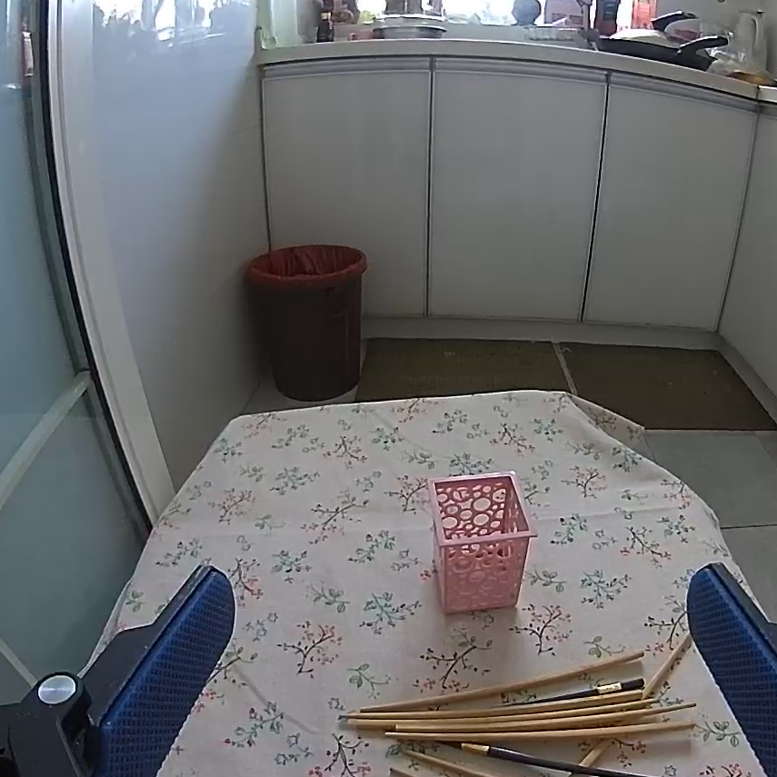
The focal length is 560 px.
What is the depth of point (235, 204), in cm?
104.9
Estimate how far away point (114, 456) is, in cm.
49.8
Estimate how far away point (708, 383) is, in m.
1.38
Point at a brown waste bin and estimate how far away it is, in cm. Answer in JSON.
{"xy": [304, 288], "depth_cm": 106.7}
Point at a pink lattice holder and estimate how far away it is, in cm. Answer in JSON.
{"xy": [486, 567], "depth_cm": 44.6}
